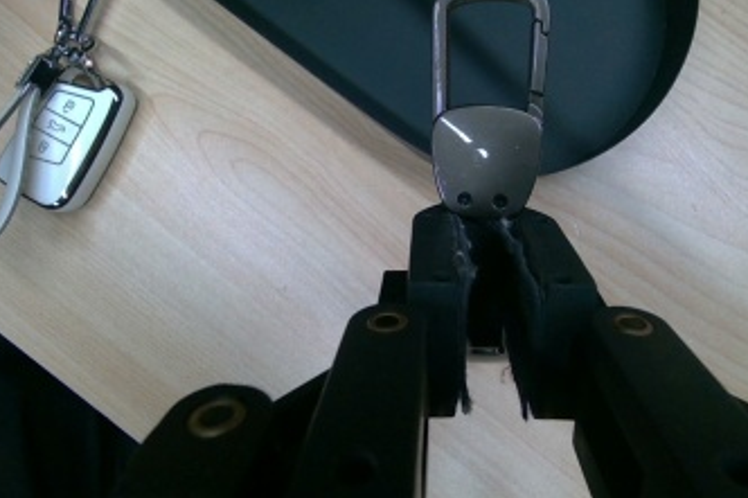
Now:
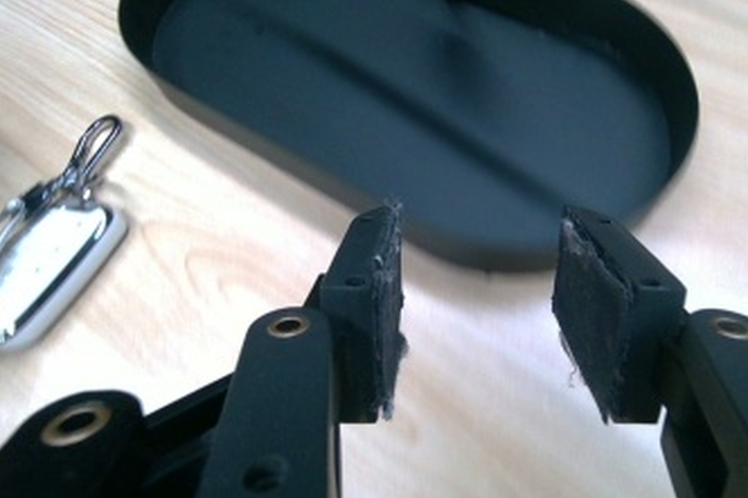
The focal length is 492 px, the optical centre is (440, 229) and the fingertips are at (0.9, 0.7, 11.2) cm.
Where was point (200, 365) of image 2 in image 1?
[225, 232]
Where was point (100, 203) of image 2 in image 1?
[105, 76]
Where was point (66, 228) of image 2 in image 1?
[83, 106]
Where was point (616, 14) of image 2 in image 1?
out of view
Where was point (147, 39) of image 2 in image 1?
out of view
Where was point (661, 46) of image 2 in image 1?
out of view
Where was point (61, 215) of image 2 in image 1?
[74, 92]
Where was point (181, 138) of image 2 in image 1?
out of view
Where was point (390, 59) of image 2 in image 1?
out of view
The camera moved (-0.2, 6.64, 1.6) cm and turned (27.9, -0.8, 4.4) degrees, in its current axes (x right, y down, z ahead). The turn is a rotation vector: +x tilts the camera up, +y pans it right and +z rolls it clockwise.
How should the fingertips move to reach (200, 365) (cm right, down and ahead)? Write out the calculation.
Match in image 1: (225, 232)
Lens distortion: small
Without the rotation = (225, 232) rotated by (-27.9, 0.8, -4.4) degrees = (214, 512)
Parallax in y = 512 − 365 = 147 px
Pixels from centre = 512 − 229 = 283 px
Depth = (focal length × move down − pixels from centre × move ahead) ÷ parallax = (492 × 6.64 − 283 × 1.6) ÷ 147 = (3266.88 − 452.8) ÷ 147 = 2814.08 ÷ 147 = 19.1 cm
Right of the camera = (x − centre x) × depth ÷ focal length = (200 − 440) × 19.1 ÷ 492 = -9.3 cm
Down from the camera = (y − centre y) × depth ÷ focal length = (365 − 229) × 19.1 ÷ 492 = 5.3 cm
From the fingertips = (right, down, depth) − fingertips = (-9.3, 5.3, 19.1) − (0.9, 0.7, 11.2) = (-10.2, 4.6, 7.9) cm
Between the fingers? no
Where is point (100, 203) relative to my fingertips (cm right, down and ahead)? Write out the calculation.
Match in image 1: (105, 76)
Lens distortion: small
Without the rotation = (105, 76) rotated by (-27.9, 0.8, -4.4) degrees = (119, 347)
Parallax in y = 347 − 203 = 144 px
Pixels from centre = 347 − 229 = 118 px
Depth = (focal length × move down − pixels from centre × move ahead) ÷ parallax = (492 × 6.64 − 118 × 1.6) ÷ 144 = (3266.88 − 188.8) ÷ 144 = 3078.08 ÷ 144 = 21.4 cm
Right of the camera ≈ -15.0 cm
Down from the camera ≈ -1.1 cm
From the fingertips = (right, down, depth) − fingertips = (-15.0, -1.1, 21.4) − (0.9, 0.7, 11.2) = (-15.9, -1.8, 10.2) cm
Between the fingers? no
